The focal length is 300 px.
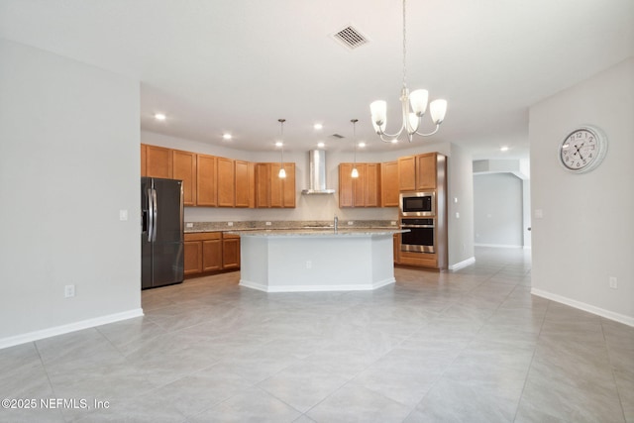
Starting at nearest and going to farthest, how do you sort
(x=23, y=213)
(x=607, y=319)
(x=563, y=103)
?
(x=23, y=213) → (x=607, y=319) → (x=563, y=103)

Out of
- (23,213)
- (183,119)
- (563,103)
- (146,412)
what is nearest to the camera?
(146,412)

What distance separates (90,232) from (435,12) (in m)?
3.69

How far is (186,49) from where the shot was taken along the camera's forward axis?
2787 mm

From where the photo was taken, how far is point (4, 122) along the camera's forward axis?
259 cm

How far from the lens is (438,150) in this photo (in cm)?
646

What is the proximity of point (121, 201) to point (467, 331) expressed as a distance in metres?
3.75

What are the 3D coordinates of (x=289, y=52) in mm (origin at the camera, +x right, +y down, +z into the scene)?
(-258, -1500, 2857)

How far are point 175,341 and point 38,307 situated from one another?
1307mm

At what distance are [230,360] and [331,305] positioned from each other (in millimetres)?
1613

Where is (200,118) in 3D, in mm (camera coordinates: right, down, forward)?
(-1819, -1455, 4719)

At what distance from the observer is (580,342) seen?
258 cm

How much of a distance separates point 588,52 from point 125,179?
484 centimetres

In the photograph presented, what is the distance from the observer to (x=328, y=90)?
3.72 m

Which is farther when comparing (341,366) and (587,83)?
(587,83)

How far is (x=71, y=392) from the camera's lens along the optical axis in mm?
1876

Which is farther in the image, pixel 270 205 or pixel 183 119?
pixel 270 205

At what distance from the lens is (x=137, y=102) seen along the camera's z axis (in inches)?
135

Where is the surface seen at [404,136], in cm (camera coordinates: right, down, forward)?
(170, -146, 586)

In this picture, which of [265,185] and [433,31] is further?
[265,185]

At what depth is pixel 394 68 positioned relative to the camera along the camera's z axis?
10.4ft

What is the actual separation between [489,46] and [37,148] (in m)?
4.22

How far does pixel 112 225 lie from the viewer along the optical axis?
318 cm
